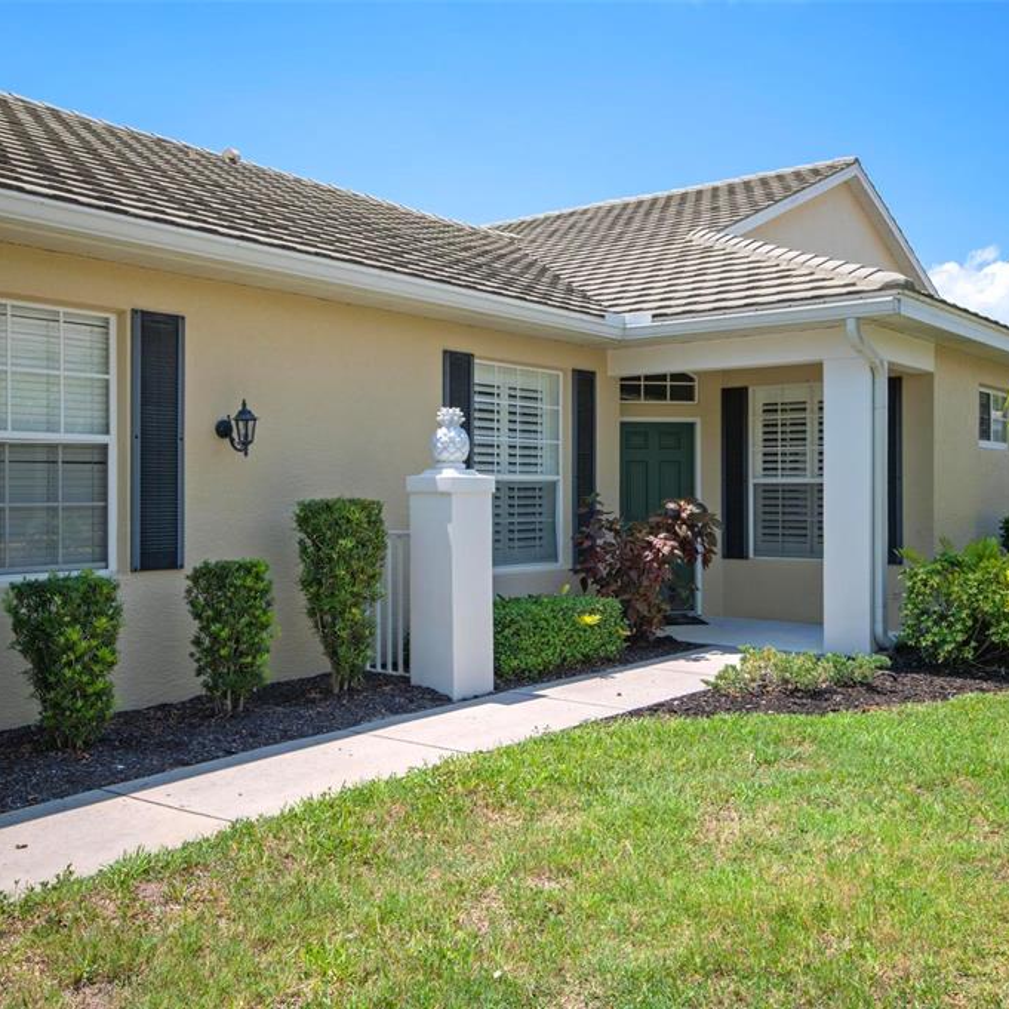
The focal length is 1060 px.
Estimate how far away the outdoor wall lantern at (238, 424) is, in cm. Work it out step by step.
Edge pixels: (214, 423), (249, 452)
Physical size ≈ 32.0 cm
Size in pixels = √((249 − 214)² + (452 − 423)²) = 45 px
Depth = focal length × physical size / size in pixels = 1060 × 32.0 / 45 = 753.8 cm
